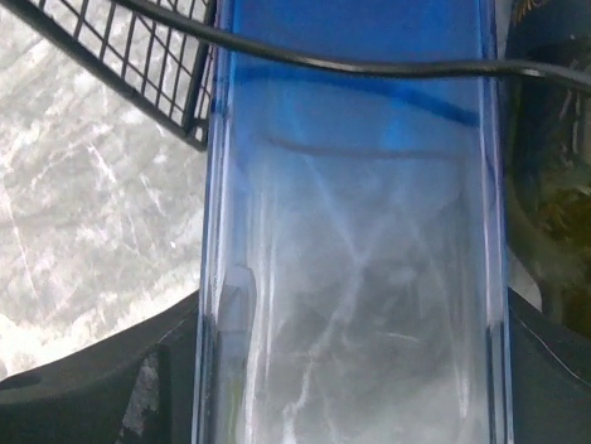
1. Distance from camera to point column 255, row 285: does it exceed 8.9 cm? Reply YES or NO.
YES
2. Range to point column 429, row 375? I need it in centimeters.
10.4 cm
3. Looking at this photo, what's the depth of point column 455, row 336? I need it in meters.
0.105 m
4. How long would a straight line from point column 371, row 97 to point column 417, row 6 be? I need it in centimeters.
2.2 cm
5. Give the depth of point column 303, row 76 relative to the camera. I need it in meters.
0.114 m
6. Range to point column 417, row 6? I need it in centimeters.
11.3 cm
